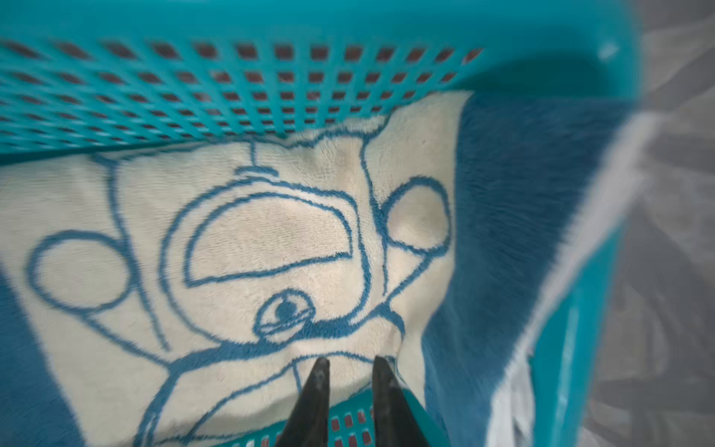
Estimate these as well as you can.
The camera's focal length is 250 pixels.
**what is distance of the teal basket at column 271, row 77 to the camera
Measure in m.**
Roughly 0.084 m from the viewpoint.

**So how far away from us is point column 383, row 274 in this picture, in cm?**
Around 15.4 cm.

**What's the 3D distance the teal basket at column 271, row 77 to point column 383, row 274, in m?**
About 0.112 m, straight-line.

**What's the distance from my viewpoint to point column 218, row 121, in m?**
Roughly 0.107 m.

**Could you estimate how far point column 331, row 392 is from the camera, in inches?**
About 6.8 in from the camera.

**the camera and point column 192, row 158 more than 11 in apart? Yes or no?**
no

